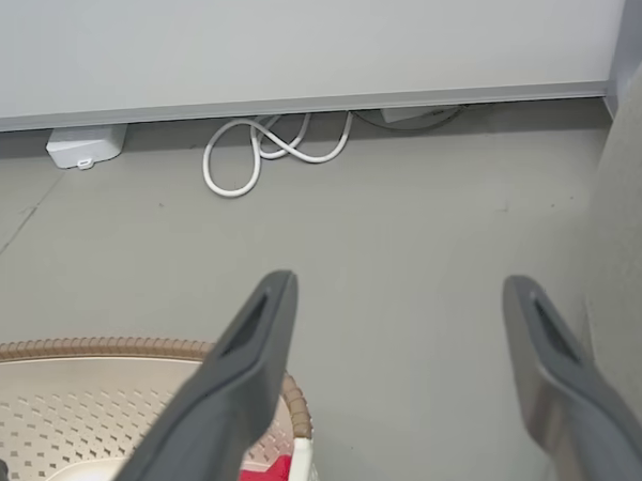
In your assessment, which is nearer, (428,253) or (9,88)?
(428,253)

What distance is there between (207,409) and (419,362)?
1.354 feet

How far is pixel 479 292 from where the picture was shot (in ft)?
1.65

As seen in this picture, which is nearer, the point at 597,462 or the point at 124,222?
the point at 597,462

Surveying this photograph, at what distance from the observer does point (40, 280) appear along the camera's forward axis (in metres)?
0.64

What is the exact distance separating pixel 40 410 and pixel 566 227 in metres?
0.50

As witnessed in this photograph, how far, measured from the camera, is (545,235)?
53.3 centimetres

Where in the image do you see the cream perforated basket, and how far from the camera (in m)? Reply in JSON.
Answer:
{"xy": [43, 393], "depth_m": 0.390}

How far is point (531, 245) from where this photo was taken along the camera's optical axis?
0.53 meters

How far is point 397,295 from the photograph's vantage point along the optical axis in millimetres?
522

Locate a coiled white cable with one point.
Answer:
(259,149)

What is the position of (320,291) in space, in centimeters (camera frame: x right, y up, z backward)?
(0.0, -5.3, -54.7)

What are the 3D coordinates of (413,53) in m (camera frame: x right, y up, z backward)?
(0.103, 0.208, -0.583)

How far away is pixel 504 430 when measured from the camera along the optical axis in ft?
1.33

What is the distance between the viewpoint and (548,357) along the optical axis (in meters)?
0.08

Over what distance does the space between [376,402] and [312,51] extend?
0.39 m

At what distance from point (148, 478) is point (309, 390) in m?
0.42

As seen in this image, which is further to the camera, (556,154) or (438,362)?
(556,154)

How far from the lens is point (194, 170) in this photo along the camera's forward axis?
72.5 centimetres
